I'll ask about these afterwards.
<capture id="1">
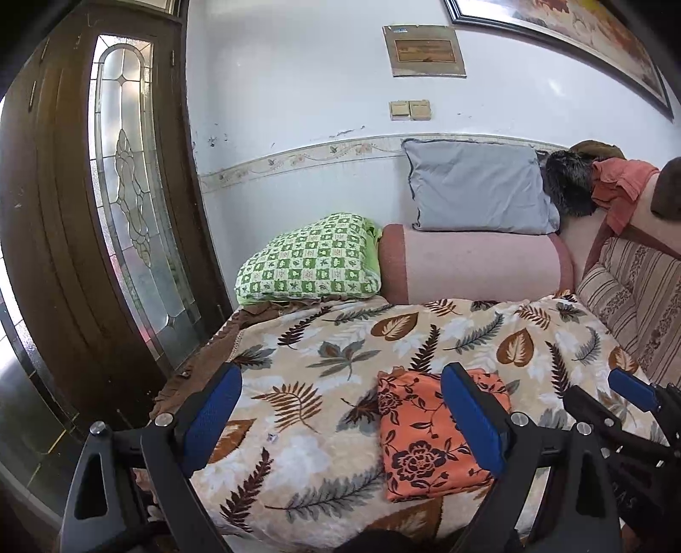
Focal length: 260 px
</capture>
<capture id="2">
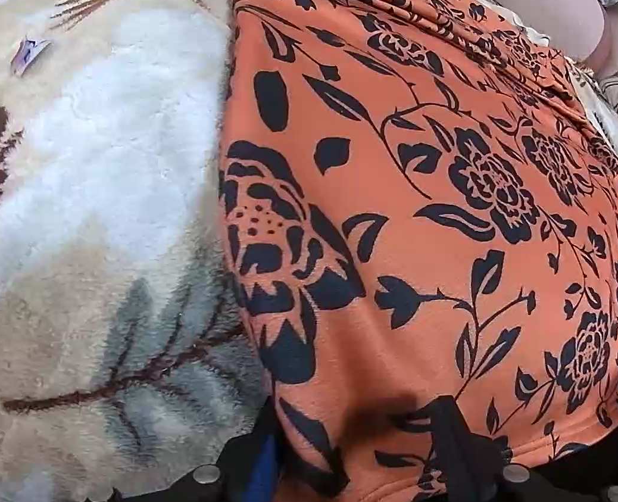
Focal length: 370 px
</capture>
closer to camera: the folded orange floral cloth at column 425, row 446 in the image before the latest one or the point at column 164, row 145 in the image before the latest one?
the folded orange floral cloth at column 425, row 446 in the image before the latest one
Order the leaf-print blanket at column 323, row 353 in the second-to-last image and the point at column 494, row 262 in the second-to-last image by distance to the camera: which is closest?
the leaf-print blanket at column 323, row 353 in the second-to-last image
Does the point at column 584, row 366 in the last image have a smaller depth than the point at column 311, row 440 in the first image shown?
yes
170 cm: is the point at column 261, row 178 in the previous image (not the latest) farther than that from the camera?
no
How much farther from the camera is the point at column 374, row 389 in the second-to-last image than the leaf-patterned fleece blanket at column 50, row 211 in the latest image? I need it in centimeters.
44.7 cm
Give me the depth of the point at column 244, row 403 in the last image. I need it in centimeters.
11.0 cm
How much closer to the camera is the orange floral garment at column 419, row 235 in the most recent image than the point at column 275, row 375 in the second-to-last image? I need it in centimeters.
47.1 cm
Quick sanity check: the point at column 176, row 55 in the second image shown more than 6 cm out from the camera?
yes
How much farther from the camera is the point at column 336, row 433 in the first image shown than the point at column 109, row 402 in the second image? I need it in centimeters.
34.7 cm
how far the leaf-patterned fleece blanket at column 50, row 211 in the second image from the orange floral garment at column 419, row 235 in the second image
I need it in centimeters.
13.7 cm
